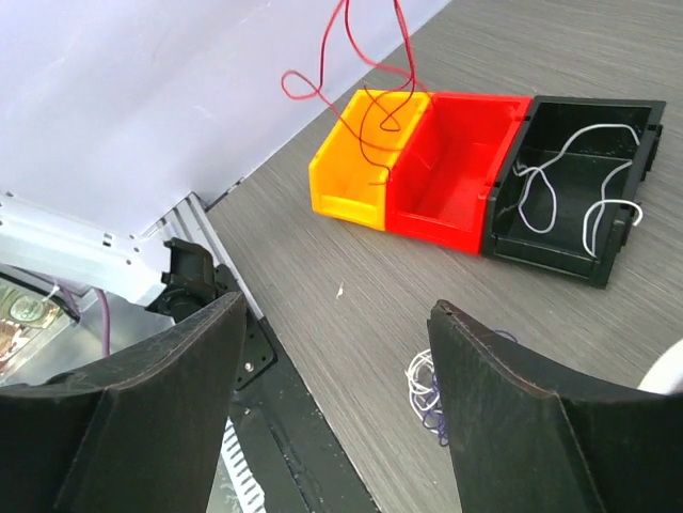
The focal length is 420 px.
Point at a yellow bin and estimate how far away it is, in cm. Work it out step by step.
Position in the image: (347, 186)
Opposite edges: (339, 218), (382, 96)
Span in the image = √((382 − 339)² + (218 − 96)²) = 129 px
Actual span ≈ 18.0 cm
Distance = focal length × actual span / span in the image = 420 × 18.0 / 129 = 58.6 cm
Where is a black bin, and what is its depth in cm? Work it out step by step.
Position in the image: (601, 150)
Opposite edges: (545, 268), (593, 99)
Span in the image = √((593 − 545)² + (268 − 99)²) = 176 px
Actual span ≈ 17.9 cm
Distance = focal length × actual span / span in the image = 420 × 17.9 / 176 = 42.7 cm
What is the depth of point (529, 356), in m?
0.092
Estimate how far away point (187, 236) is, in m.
0.714
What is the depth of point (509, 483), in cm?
7.9
